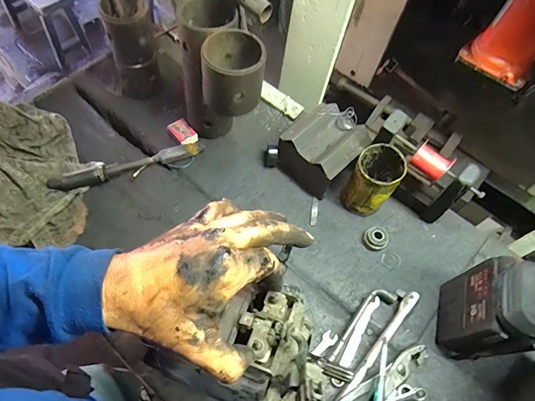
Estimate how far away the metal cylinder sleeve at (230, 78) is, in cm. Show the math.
Opposite edges: (233, 28), (233, 117)
Real size across the view: about 13.0 cm
Apparent size = 117 - 28 = 89 px
Focal length: about 350 px
Distance from the camera = focal length * real size / apparent size = 350 * 13.0 / 89 = 51.1 cm
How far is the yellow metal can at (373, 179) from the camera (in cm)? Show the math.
Opposite edges: (392, 145), (357, 214)
Real size across the view: about 13.4 cm
Apparent size = sqrt((392 - 357)^2 + (214 - 145)^2) = 77 px
Distance from the camera = focal length * real size / apparent size = 350 * 13.4 / 77 = 60.9 cm
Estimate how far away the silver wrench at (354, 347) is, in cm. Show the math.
Opposite edges: (375, 295), (334, 386)
Real size across the view: about 15.6 cm
Apparent size = sqrt((375 - 334)^2 + (386 - 295)^2) = 100 px
Distance from the camera = focal length * real size / apparent size = 350 * 15.6 / 100 = 54.6 cm
